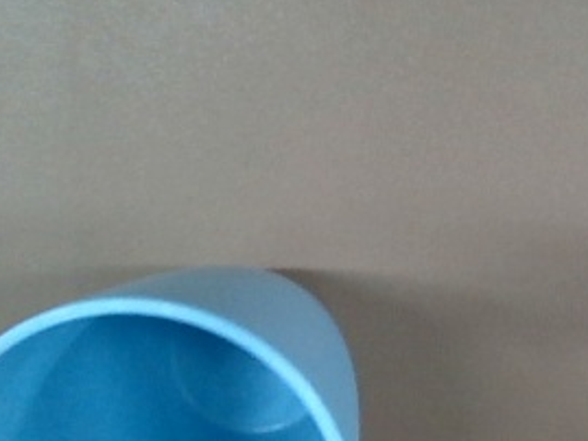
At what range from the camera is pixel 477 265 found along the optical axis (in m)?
0.244

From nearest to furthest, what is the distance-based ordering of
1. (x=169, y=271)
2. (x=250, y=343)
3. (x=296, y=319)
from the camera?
(x=250, y=343) < (x=296, y=319) < (x=169, y=271)

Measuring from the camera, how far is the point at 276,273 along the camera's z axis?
25.3 centimetres

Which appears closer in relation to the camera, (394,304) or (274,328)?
(274,328)

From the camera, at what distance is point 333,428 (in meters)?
0.153

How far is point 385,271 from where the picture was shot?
24.8 cm

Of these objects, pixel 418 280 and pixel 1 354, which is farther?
pixel 418 280

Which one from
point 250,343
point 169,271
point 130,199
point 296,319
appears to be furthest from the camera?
point 130,199

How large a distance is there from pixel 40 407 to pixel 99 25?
0.108m

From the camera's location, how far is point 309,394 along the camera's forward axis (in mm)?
152

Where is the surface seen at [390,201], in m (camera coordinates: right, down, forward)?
(0.028, -0.005, 0.246)

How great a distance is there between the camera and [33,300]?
0.871ft

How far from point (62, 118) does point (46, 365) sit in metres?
0.082

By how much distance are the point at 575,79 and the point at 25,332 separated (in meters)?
0.158

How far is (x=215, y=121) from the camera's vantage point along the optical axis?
9.88 inches

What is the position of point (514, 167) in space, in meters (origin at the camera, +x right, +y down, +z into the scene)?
(0.063, -0.016, 0.239)

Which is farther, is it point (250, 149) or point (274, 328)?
point (250, 149)

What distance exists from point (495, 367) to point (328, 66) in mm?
100

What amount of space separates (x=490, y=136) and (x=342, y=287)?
2.42 inches

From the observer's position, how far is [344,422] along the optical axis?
6.58 inches

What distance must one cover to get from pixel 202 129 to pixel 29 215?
0.057m

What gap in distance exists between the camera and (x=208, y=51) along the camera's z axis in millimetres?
249

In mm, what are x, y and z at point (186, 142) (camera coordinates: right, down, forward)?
(-29, -21, 253)
